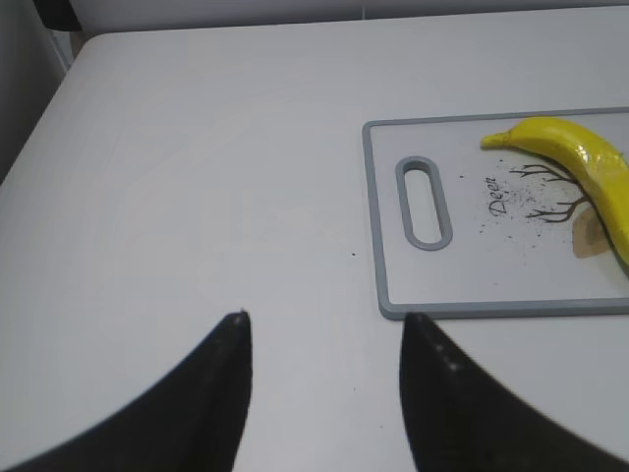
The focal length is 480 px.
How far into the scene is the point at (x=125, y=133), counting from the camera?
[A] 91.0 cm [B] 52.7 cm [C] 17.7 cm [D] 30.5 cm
[B]

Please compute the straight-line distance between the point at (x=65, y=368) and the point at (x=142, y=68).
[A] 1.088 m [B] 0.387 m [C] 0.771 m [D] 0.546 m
[B]

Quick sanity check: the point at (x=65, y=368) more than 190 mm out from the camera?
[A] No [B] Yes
[B]

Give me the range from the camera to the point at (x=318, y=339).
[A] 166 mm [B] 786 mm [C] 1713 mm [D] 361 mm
[D]

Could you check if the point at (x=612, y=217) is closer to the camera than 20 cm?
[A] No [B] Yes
[A]

